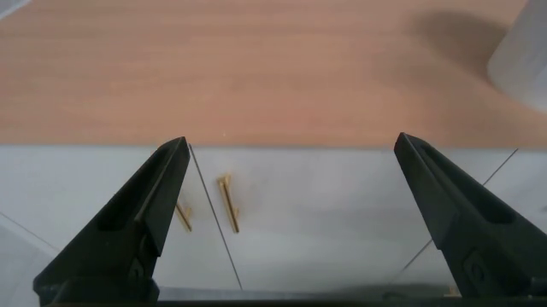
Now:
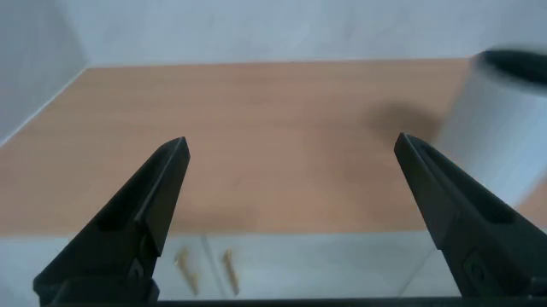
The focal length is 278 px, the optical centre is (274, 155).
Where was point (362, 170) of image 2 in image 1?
[405, 76]
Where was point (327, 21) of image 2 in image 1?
out of view
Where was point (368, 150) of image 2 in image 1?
[413, 56]
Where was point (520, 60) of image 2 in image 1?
out of view
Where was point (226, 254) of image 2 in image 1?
[223, 176]
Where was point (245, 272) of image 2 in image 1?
[248, 206]
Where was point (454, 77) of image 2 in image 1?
out of view
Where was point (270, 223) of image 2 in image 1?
[280, 127]
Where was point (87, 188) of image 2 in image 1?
[51, 85]
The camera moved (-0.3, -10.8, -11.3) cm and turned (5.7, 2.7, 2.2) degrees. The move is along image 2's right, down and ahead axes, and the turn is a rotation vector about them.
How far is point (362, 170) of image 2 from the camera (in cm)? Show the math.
Same point in image 1: (405, 76)
Lens distortion: small
Corrected for the turn = (405, 76) rotated by (-5.7, -2.7, -2.2) degrees = (384, 102)
Parallax in y = 102 - 170 = -68 px
Pixels from centre = 102 - 155 = -53 px
Depth = (focal length * move down - pixels from centre * move ahead) / parallax = (278 * (-10.8) - (-53) * (-11.3)) / (-68) = (-3002.4 - 598.9) / (-68) = -3601.3 / (-68) = 53.0 cm
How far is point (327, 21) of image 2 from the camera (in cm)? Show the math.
Same point in image 1: out of view, so can't triangulate
Estimated depth: about 81.0 cm
